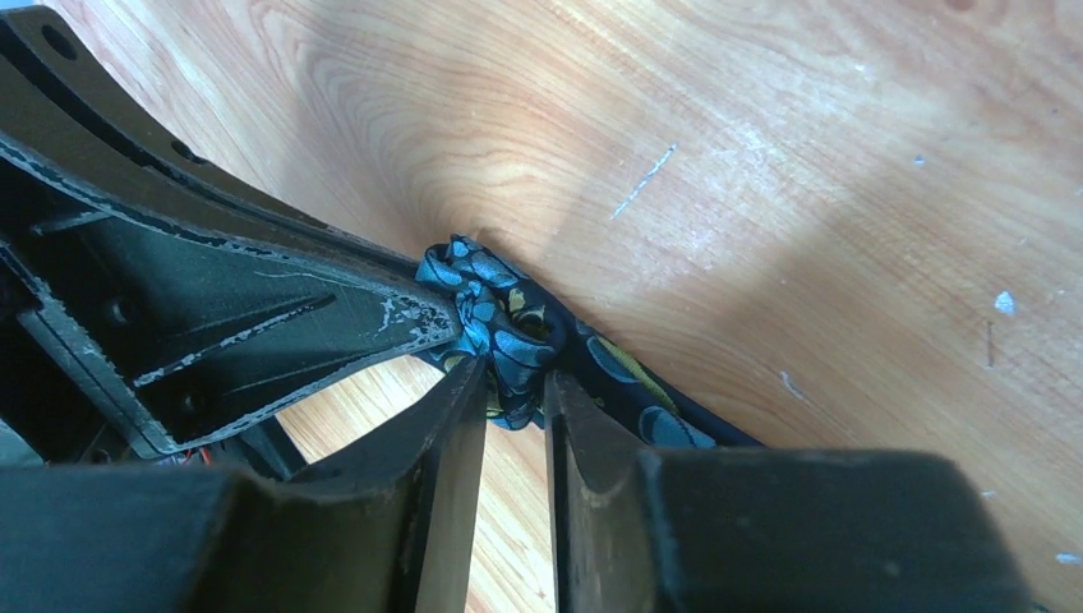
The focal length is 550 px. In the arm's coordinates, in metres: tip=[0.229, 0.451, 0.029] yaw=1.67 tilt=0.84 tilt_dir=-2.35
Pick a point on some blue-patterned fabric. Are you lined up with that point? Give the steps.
Blue-patterned fabric: pixel (492, 314)
Going straight down, the gripper lands at: (514, 369)
Error right in the picture ≈ -0.005 m
Error up in the picture ≈ 0.016 m
Picture right, in the arm's axes = (cos(yaw), sin(yaw)) = (cos(1.67), sin(1.67)) = (-0.099, 0.995)
Picture up, in the arm's axes = (-sin(yaw), cos(yaw)) = (-0.995, -0.099)
Move = error right * picture right + error up * picture up = -0.005 * (-0.099, 0.995) + 0.016 * (-0.995, -0.099) = (-0.015, -0.007) m
New position = tip + move = (0.229, 0.451) + (-0.015, -0.007) = (0.214, 0.444) m
Distance to move = sqrt((-0.015)^2 + (-0.007)^2) = 0.017 m
Lined up (within 0.02 m)? 0.017 < 0.02, so yes
